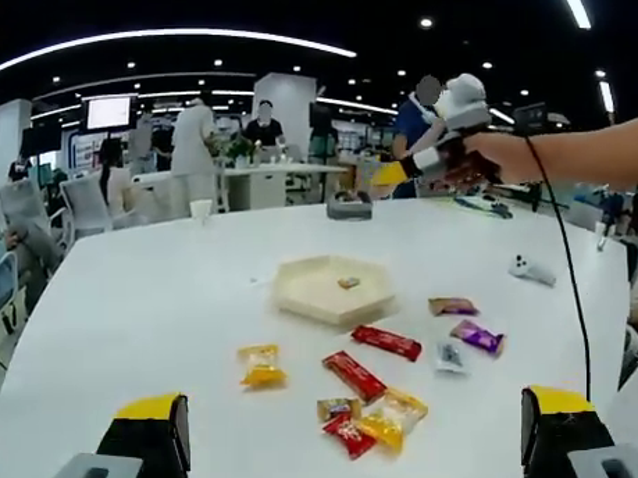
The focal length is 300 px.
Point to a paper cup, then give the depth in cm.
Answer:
(200,210), 87.6 cm

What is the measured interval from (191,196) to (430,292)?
7.160 feet

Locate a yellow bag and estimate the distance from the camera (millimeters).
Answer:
(389,417), 237 millimeters

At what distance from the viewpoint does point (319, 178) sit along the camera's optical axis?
4311 millimetres

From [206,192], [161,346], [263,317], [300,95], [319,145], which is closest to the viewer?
[161,346]

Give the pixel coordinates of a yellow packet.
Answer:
[262, 364]

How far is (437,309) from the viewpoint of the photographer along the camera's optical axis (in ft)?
1.488

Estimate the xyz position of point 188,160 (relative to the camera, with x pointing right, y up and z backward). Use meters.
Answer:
(-1.043, 0.628, -2.122)

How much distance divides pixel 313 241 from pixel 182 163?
1827 millimetres

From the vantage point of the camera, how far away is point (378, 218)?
1069 millimetres

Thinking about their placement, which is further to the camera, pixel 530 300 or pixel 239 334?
pixel 530 300

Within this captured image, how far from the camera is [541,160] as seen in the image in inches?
11.12

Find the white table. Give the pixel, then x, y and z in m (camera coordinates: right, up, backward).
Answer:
[149,305], at (-0.300, -0.109, -0.446)

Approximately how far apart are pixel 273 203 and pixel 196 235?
7.323 ft

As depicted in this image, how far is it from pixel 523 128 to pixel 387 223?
5.433 feet

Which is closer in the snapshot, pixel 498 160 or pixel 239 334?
pixel 498 160

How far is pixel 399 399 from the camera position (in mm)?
263

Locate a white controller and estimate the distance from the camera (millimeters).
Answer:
(531, 271), 578 millimeters

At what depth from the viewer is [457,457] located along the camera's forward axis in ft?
0.643

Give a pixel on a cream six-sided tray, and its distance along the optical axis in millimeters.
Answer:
(316, 292), 512 millimeters

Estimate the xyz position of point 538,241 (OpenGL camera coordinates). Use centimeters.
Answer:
(86.0, 0.6, -92.7)

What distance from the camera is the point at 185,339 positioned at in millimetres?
369

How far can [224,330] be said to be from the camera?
400 millimetres
